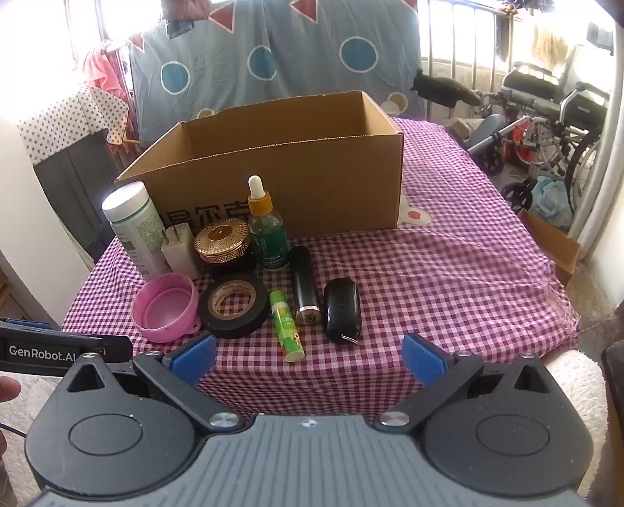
- closer: pixel (310,90) or pixel (294,139): Pixel (294,139).
- pixel (210,387) observed depth: 21.9 centimeters.
- pixel (534,210) camera depth: 95.1 centimeters.
- depth reading for pixel (491,217): 29.3 centimeters.
- pixel (66,272) distance from viewpoint: 79.4 centimeters.
